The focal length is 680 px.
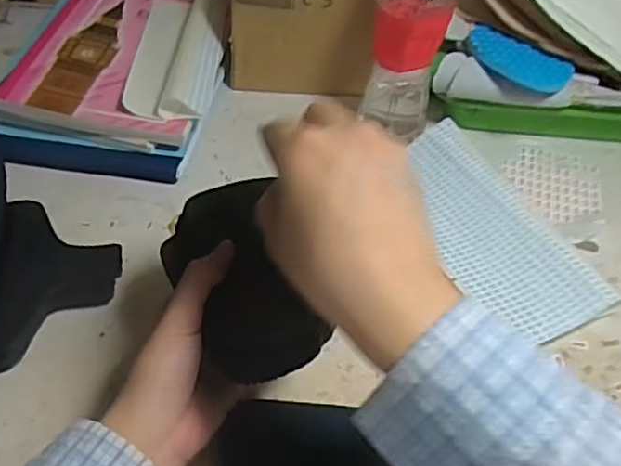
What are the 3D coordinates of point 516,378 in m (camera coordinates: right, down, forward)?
(0.073, 0.052, 0.254)

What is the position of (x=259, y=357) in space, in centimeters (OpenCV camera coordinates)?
(-3.0, 7.1, 38.6)

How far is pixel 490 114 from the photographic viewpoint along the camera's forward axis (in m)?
0.62

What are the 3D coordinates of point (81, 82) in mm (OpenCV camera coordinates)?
(-206, -136, 589)

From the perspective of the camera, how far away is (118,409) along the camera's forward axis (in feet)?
1.10

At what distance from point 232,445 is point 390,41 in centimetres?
33.3

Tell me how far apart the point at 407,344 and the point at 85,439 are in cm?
17.1

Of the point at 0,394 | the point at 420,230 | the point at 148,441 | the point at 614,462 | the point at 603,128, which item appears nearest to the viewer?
the point at 614,462

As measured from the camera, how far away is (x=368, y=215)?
0.27 metres

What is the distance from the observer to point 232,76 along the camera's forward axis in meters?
0.66

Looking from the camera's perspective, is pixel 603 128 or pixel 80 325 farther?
pixel 603 128

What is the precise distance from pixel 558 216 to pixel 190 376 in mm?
343

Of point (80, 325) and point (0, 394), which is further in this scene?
point (80, 325)

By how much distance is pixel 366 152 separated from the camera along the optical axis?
279 mm

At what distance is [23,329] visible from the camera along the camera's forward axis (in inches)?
16.46

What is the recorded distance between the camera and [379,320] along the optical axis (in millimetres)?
264

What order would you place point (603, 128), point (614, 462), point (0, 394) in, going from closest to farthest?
point (614, 462) → point (0, 394) → point (603, 128)

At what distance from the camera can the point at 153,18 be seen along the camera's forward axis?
2.212 ft

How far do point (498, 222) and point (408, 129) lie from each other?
12.3cm

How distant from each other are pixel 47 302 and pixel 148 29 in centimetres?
33.6

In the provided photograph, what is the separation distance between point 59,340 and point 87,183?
0.16 metres

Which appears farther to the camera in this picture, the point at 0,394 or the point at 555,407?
the point at 0,394

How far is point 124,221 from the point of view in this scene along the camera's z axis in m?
0.53
